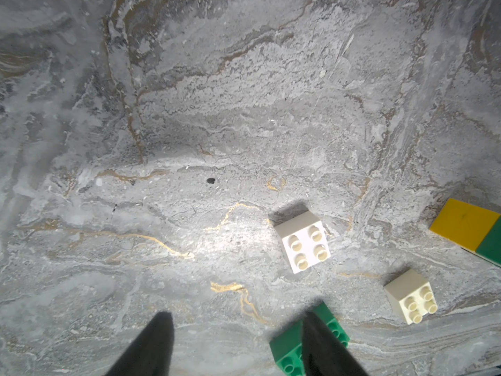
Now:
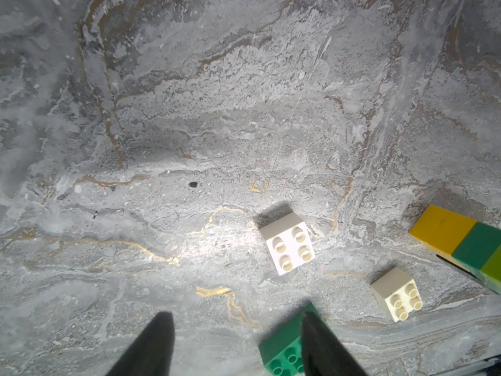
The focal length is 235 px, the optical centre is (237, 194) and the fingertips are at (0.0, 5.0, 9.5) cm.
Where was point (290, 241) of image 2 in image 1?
[306, 239]
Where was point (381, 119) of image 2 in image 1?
[402, 119]
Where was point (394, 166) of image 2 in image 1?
[413, 166]
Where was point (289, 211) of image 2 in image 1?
[305, 210]
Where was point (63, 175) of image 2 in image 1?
[85, 168]
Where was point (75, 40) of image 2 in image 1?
[101, 35]
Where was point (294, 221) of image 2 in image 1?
[310, 220]
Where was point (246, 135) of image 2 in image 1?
[265, 132]
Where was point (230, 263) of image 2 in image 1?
[244, 259]
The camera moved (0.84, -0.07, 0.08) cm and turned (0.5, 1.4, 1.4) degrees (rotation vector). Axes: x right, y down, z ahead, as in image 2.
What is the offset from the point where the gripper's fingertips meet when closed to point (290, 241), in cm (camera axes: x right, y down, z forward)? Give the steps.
Same point in image 1: (306, 239)
Lens distortion: small
With the camera's turn undone = (306, 239) rotated by (-0.5, -1.4, -1.4) degrees = (301, 239)
Disparity in x = 301 - 290 = 11 px
Pixels from centre = 301 - 237 = 64 px
Depth = (focal length × move right - pixels from centre × move ahead) / disparity = (235 × 0.84 - 64 × 0.08) / 11 = (197.4 - 5.12) / 11 = 192.28 / 11 = 17.5 cm
Right of the camera ≈ 4.0 cm
Down from the camera ≈ 3.3 cm
Offset = (right, down, depth) - fingertips = (4.0, 3.3, 17.5) - (0.0, 5.0, 9.5) = (4.0, -1.7, 8.0) cm
Between the fingers? no
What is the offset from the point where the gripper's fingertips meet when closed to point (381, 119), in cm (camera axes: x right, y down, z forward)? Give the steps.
Same point in image 1: (402, 119)
Lens distortion: small
With the camera's turn undone = (402, 119) rotated by (-0.5, -1.4, -1.4) degrees = (391, 119)
Disparity in x = 391 - 381 = 10 px
Pixels from centre = 391 - 237 = 154 px
Depth = (focal length × move right - pixels from centre × move ahead) / disparity = (235 × 0.84 - 154 × 0.08) / 10 = (197.4 - 12.32) / 10 = 185.08 / 10 = 18.5 cm
Right of the camera ≈ 11.4 cm
Down from the camera ≈ -5.5 cm
Offset = (right, down, depth) - fingertips = (11.4, -5.5, 18.5) - (0.0, 5.0, 9.5) = (11.4, -10.5, 9.0) cm
Between the fingers? no
